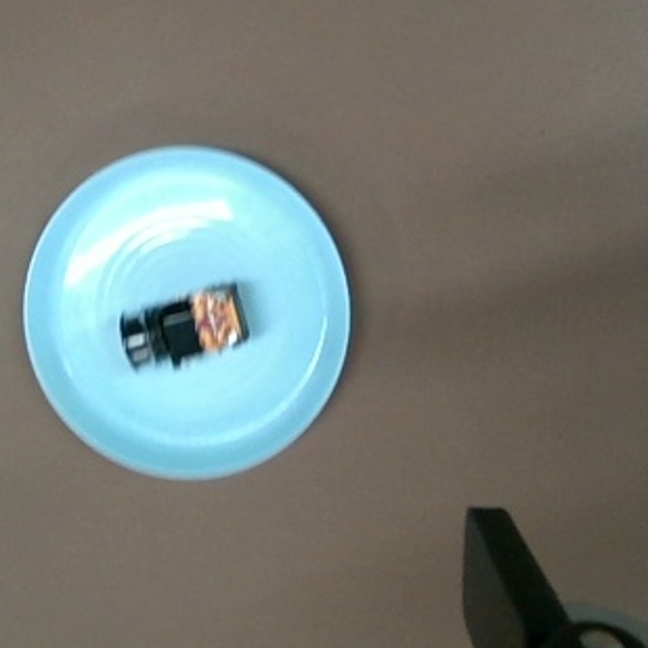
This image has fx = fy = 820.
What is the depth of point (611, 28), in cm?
45.0
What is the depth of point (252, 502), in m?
0.476
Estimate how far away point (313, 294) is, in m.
0.463
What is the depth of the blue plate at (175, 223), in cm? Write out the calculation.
True size ~ 18.8 cm
Edge pixels: (187, 147), (187, 477)
Apparent size = 477 - 147 = 330 px
Depth = focal length * true size / apparent size = 820 * 18.8 / 330 = 46.7 cm
